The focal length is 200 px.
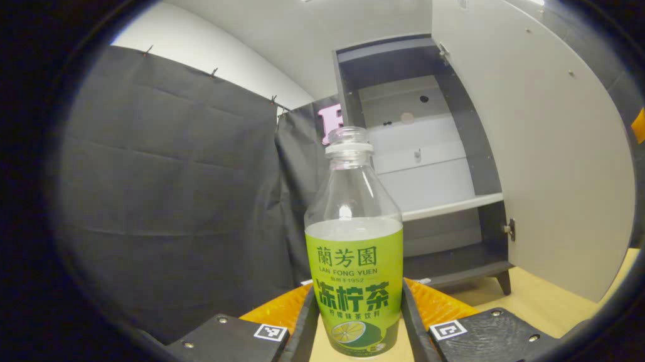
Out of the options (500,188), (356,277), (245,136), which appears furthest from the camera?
(245,136)

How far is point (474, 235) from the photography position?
570 mm

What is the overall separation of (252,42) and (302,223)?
2.20 meters

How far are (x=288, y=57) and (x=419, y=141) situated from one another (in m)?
2.18

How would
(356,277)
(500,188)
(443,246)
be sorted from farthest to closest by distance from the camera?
(443,246) → (500,188) → (356,277)

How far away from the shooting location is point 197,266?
0.72 m

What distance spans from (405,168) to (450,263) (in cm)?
43.7

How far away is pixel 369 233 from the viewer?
0.323 ft

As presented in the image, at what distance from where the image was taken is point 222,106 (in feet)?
3.61

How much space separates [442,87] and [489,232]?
685 millimetres

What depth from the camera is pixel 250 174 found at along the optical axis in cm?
116.7

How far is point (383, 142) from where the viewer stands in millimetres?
783

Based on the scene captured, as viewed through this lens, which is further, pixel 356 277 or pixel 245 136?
pixel 245 136

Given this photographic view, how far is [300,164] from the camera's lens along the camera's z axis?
1328mm

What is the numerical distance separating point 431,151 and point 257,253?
1.04 m

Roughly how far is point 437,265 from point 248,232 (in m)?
0.92

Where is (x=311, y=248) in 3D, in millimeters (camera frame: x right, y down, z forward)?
(-7, 45, 112)

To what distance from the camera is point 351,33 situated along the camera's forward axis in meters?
1.61

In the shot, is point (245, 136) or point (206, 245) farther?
point (245, 136)

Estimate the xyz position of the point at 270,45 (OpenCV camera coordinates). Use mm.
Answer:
(-678, -1727, 1737)

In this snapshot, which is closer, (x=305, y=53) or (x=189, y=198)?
(x=189, y=198)

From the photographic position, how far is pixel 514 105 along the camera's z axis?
0.707 ft

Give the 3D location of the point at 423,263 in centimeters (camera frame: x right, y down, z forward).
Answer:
(32.0, 31.5, 54.5)
